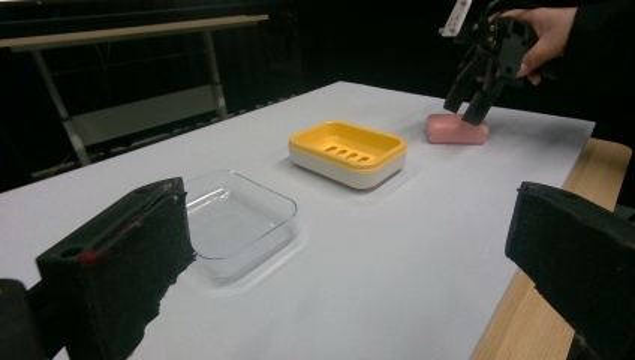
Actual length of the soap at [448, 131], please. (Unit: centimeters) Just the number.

7.9

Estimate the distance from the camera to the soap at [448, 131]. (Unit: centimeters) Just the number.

44.4

